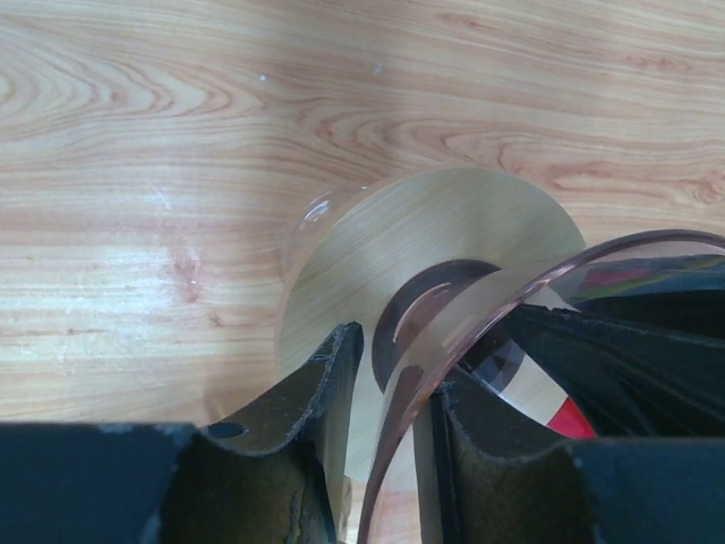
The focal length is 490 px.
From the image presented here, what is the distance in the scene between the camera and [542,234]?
0.548ft

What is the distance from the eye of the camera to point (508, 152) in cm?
31.1

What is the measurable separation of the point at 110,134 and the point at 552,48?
0.854ft

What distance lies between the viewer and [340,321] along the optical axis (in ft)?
0.52

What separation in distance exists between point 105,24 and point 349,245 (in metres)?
0.19

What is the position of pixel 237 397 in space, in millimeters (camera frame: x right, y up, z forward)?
(-78, -79, 310)

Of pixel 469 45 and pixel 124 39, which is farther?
pixel 469 45

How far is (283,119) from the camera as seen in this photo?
27.4 centimetres

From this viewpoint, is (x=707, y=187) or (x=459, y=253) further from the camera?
(x=707, y=187)

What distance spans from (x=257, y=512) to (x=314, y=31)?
0.869 ft

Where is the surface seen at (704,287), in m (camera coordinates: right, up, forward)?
(0.087, -0.004, 0.119)

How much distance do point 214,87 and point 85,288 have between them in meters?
0.13

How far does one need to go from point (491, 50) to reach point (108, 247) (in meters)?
0.25

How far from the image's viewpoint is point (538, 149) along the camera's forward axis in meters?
0.32

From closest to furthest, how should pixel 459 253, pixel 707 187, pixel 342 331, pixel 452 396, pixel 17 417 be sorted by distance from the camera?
pixel 452 396, pixel 342 331, pixel 459 253, pixel 17 417, pixel 707 187

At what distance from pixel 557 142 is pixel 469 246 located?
0.20 m

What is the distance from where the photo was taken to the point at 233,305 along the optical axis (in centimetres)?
29.4

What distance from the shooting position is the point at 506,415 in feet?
0.26

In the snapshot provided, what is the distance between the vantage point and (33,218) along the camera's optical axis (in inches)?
10.12

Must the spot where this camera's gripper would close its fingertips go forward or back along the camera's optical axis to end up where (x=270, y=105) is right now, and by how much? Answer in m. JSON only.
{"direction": "forward", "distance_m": 0.121}

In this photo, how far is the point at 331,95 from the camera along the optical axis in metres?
0.28

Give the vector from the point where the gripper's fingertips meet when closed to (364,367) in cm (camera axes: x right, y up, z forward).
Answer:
(-0.5, -1.4, 1.7)

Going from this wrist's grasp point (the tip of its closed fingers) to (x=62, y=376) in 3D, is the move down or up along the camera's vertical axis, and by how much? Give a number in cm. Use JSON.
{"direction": "down", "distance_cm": 4.0}

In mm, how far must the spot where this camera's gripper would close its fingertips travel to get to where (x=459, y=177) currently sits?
55

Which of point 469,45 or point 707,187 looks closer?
point 469,45

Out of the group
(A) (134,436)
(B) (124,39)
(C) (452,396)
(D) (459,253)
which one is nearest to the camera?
(A) (134,436)

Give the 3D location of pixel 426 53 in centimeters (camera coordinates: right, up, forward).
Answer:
(3.7, 12.6, 28.3)
